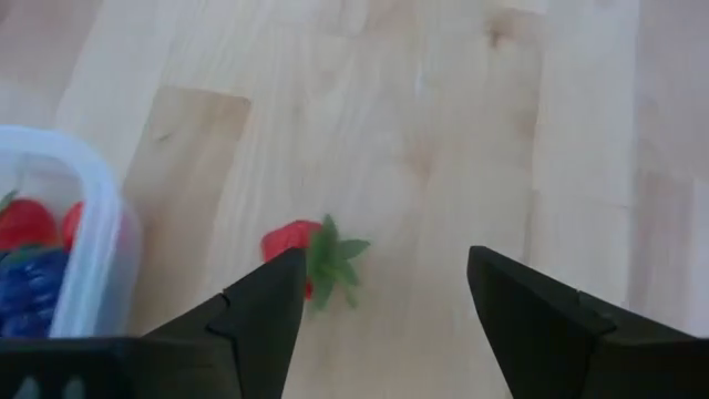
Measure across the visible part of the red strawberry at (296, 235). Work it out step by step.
True size ~ 2.7 cm
Opposite edges: (261, 248), (320, 227)
Size in pixels = sqrt((320 - 261)**2 + (248 - 227)**2) = 63 px
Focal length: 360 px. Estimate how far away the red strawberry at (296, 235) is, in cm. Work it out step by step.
Depth = focal length * true size / size in pixels = 360 * 2.7 / 63 = 15.4 cm
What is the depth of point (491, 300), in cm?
9.1
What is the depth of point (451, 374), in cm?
14.7
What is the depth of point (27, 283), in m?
0.118
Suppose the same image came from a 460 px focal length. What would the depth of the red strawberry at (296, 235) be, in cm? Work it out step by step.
Depth = focal length * true size / size in pixels = 460 * 2.7 / 63 = 19.7 cm
